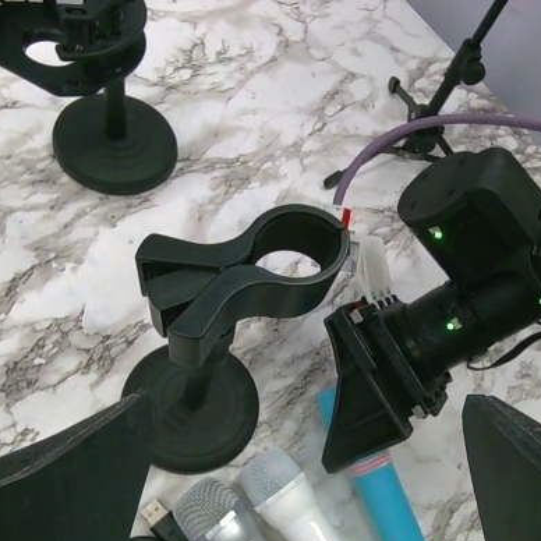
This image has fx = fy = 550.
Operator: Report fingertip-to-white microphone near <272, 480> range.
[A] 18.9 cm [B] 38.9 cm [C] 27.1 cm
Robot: [C]
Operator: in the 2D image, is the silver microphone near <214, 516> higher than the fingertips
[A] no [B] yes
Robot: [A]
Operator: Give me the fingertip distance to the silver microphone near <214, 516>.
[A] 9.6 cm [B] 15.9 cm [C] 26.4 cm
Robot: [C]
